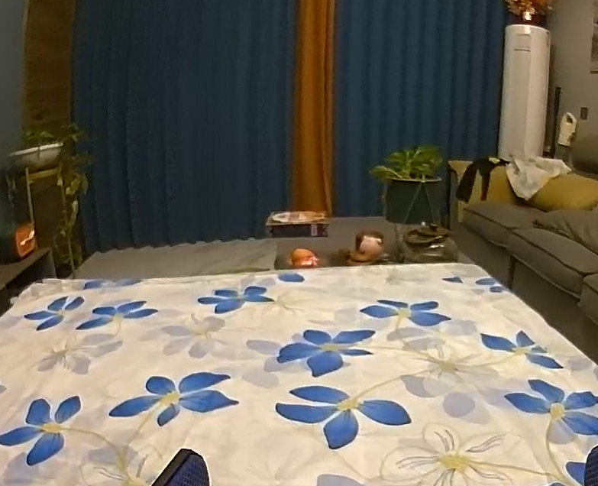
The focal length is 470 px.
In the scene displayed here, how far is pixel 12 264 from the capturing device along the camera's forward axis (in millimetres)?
1893

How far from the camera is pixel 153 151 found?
330.8 centimetres

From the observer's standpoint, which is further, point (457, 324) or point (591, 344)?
point (591, 344)

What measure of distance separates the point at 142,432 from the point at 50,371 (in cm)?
18.8

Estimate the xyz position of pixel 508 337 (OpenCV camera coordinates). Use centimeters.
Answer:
(24.2, 10.6, 49.5)

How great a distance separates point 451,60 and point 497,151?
2.663 feet

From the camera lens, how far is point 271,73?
325.0 centimetres

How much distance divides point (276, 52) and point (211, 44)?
47.8cm

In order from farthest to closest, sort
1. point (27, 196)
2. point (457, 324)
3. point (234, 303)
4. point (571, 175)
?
point (571, 175) → point (27, 196) → point (234, 303) → point (457, 324)

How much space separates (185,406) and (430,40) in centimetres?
348.6

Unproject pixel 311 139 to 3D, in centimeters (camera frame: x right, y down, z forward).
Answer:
(7.6, -76.2, 338.7)

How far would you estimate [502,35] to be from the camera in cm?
323.7

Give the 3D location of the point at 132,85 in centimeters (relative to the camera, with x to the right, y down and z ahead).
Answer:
(-126.5, -118.9, 318.1)

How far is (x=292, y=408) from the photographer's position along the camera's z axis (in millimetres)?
390

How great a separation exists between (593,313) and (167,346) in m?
1.506

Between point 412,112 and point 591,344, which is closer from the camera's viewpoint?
point 591,344

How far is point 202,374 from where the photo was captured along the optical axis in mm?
455

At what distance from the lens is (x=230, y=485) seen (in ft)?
0.981

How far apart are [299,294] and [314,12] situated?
307.7 centimetres

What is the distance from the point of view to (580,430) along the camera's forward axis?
1.039 ft

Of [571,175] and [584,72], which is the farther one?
[584,72]

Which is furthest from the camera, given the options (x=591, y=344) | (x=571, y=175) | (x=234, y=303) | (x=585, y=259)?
(x=571, y=175)

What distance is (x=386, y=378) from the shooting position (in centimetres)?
42.8
